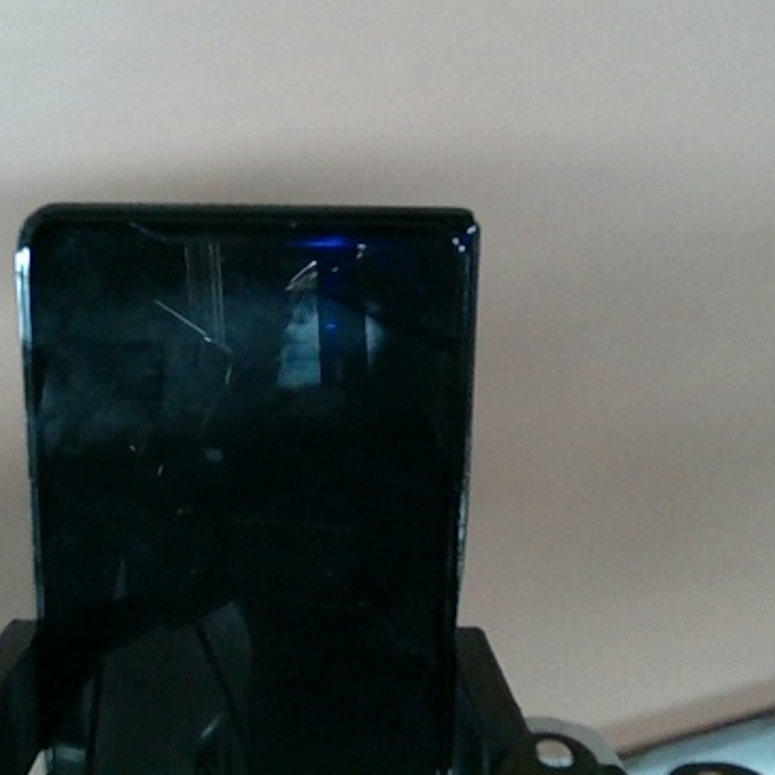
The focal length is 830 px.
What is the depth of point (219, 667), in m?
0.133
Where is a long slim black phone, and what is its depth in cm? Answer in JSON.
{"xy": [251, 372], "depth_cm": 12.5}
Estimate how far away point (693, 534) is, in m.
0.319
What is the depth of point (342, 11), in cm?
24.2
